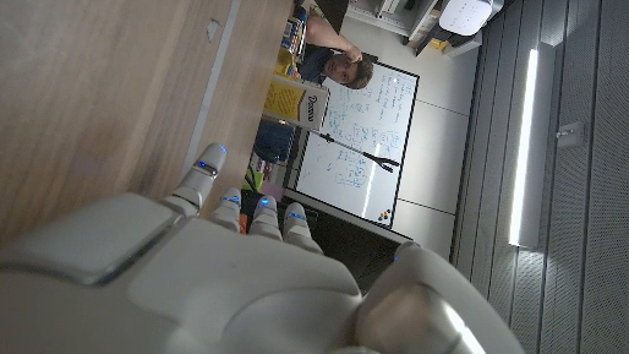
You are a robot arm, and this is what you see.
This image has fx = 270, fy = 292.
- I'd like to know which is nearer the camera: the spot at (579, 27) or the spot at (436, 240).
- the spot at (579, 27)
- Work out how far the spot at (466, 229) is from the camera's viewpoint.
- 7.3ft
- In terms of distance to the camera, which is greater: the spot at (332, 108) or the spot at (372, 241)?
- the spot at (332, 108)
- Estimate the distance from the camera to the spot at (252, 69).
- 1.2ft
